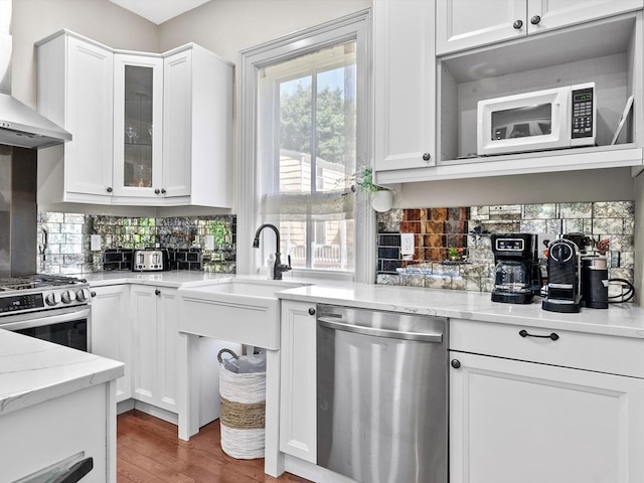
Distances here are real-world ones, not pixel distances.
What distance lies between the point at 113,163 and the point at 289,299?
6.19 feet

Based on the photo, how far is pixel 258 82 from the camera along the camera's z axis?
3.16 meters

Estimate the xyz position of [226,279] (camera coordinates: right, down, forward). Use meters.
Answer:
(-0.65, 0.26, 2.91)

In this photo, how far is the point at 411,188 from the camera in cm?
246

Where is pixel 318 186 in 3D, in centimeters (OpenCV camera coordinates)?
(-2, -37, 290)

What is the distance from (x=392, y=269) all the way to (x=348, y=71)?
4.33ft

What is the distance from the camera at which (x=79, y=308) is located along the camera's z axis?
250 cm

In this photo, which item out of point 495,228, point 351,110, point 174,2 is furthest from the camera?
point 174,2

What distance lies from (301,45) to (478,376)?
2352 millimetres

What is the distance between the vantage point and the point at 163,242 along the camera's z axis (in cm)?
368

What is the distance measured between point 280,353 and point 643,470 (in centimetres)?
147

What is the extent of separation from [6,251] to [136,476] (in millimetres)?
1717

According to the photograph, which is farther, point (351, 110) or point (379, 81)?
point (351, 110)

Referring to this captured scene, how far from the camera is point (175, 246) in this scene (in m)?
3.58

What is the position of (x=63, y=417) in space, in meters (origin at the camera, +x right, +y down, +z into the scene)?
(-0.50, 0.34, 0.83)

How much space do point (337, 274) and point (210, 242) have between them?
1.16 meters

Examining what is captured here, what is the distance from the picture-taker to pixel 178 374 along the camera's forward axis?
261cm

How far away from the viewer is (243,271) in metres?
3.17

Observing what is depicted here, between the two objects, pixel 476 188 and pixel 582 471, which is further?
pixel 476 188

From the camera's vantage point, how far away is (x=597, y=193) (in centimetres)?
196

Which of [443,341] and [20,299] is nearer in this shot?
[443,341]

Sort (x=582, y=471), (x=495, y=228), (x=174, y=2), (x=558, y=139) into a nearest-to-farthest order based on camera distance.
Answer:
(x=582, y=471) < (x=558, y=139) < (x=495, y=228) < (x=174, y=2)

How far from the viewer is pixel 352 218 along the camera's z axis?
9.08 ft
